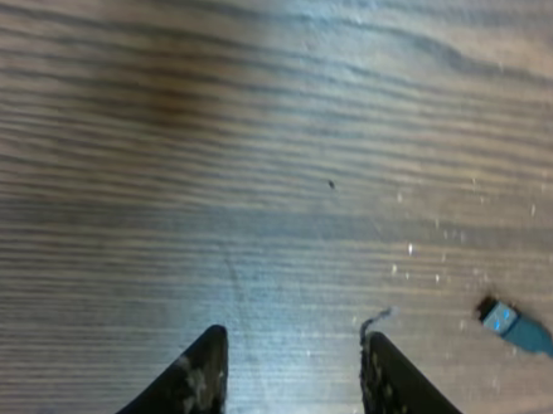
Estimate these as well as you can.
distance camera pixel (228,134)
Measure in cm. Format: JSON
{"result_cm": 14.0}
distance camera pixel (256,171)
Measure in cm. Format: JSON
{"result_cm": 14.5}
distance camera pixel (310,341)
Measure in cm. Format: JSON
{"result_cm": 17.1}
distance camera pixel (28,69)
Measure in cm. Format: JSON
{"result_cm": 12.8}
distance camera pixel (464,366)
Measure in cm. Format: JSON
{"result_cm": 18.4}
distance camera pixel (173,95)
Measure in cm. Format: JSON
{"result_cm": 13.4}
